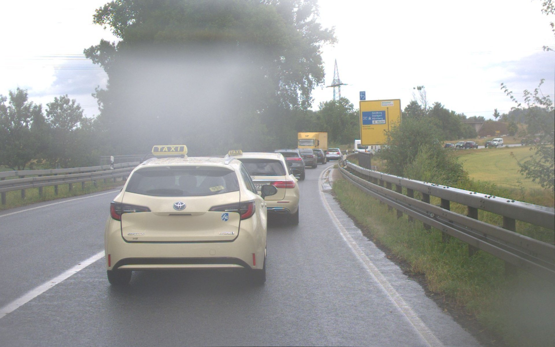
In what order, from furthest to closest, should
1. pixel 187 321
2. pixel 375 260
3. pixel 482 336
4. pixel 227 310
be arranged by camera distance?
pixel 375 260 → pixel 227 310 → pixel 187 321 → pixel 482 336

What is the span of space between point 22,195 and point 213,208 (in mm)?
22292

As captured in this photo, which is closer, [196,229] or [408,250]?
[196,229]

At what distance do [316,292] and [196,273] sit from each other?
143 cm

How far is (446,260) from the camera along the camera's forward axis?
40.4 ft

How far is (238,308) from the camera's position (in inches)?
398

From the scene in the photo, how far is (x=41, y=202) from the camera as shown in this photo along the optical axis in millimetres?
28289

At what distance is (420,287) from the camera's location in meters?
11.2

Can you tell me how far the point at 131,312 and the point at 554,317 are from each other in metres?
3.90

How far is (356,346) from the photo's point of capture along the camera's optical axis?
778cm

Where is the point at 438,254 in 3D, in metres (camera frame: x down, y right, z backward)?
(1.07, 2.09, -12.72)

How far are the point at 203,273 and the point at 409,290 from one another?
2.40 metres

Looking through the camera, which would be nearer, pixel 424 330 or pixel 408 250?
pixel 424 330

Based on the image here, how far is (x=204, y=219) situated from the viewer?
10137 millimetres

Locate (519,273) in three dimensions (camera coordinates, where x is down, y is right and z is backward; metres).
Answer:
(1.09, 2.58, -10.50)

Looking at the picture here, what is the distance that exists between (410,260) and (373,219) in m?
7.46

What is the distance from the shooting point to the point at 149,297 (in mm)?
10395

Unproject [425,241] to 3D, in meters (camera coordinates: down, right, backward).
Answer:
(1.09, 2.32, -15.32)

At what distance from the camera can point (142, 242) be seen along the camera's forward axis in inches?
400

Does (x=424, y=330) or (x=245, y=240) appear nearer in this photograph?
(x=424, y=330)

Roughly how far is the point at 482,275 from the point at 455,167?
91.1 ft

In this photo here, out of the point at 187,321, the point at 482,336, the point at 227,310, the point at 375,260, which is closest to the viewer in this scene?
the point at 482,336

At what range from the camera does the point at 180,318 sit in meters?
9.35
